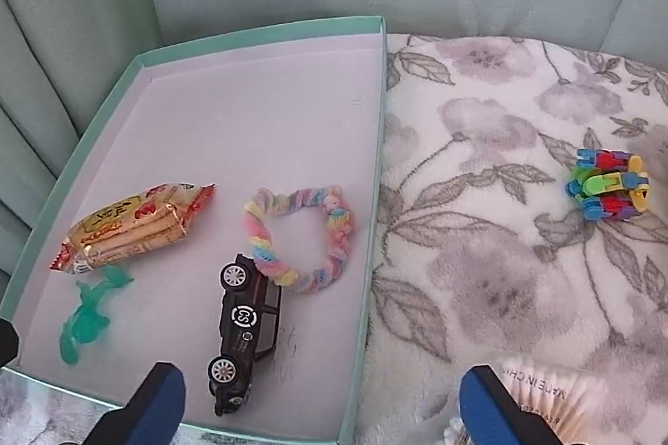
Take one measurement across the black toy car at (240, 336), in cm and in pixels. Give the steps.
Actual span ≈ 2.5 cm
Opposite edges: (219, 333), (275, 341)
Apparent span = sqrt((275 - 219)^2 + (341 - 333)^2) = 57 px
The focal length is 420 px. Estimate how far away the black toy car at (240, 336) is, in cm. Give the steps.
Distance from the camera = focal length * actual span / apparent span = 420 * 2.5 / 57 = 18.4 cm
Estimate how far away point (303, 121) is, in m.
0.284
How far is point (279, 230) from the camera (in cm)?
24.0
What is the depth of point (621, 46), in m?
0.251
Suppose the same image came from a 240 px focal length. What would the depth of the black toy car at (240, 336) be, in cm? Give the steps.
Distance from the camera = focal length * actual span / apparent span = 240 * 2.5 / 57 = 10.5 cm
